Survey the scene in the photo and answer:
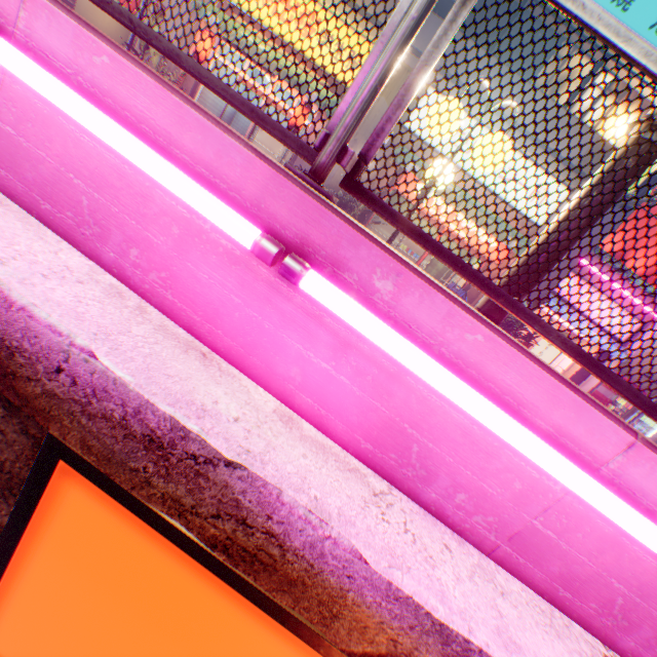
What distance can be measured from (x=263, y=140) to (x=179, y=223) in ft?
49.9

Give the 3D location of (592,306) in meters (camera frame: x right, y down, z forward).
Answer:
(10.17, -0.85, 12.63)

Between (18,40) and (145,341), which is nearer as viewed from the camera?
(145,341)

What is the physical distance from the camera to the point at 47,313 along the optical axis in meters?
1.05

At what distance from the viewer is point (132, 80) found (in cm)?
132

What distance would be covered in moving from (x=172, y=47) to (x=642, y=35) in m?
13.2

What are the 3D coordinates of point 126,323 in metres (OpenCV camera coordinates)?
(-0.76, -0.02, 1.23)

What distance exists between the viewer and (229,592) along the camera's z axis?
49.9 inches

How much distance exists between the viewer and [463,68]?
383 inches

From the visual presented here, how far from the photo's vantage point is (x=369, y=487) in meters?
1.31

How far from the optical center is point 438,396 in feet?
4.60

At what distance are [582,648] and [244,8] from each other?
49.9 feet

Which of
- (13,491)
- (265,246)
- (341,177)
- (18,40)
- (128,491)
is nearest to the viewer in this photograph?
(265,246)

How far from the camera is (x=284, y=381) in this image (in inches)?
60.0

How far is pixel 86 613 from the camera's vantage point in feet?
4.84

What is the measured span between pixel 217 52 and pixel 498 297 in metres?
14.1

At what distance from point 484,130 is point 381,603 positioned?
1232 centimetres

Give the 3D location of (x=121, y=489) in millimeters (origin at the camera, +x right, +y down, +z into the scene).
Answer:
(-781, 607, 1240)

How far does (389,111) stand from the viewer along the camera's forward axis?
1.61m

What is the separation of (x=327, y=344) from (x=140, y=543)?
3.55 ft

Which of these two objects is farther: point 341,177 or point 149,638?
point 341,177

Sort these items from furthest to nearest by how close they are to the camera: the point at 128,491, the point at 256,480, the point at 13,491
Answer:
1. the point at 13,491
2. the point at 128,491
3. the point at 256,480

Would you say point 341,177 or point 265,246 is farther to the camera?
point 341,177
